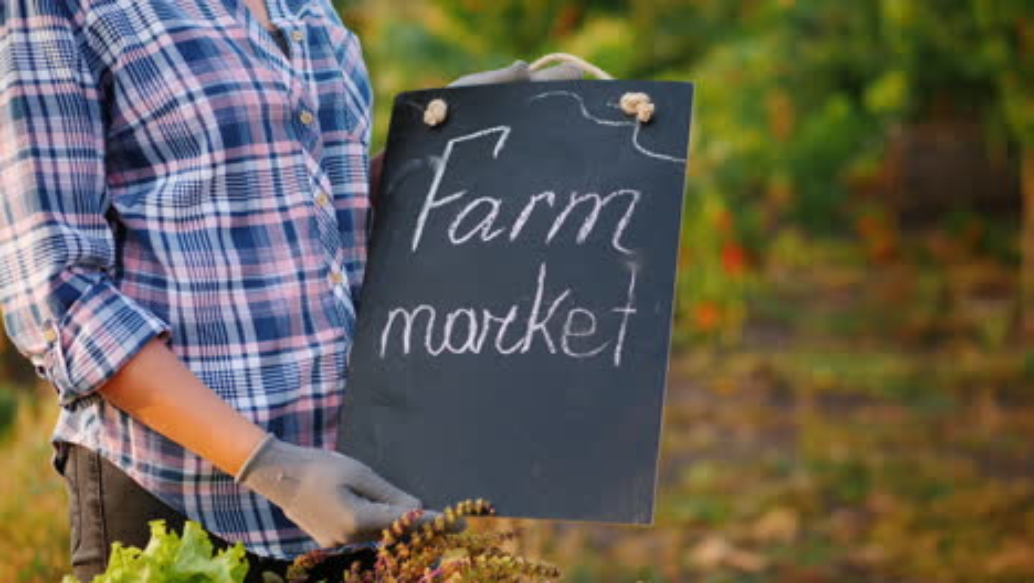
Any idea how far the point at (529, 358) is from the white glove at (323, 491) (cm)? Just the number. 25.6
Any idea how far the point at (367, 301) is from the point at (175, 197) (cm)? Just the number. 22.9
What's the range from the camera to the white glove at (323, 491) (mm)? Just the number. 1985
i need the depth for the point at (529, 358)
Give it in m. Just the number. 2.104
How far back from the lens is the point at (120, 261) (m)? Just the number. 2.078
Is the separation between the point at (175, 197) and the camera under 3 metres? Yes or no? yes
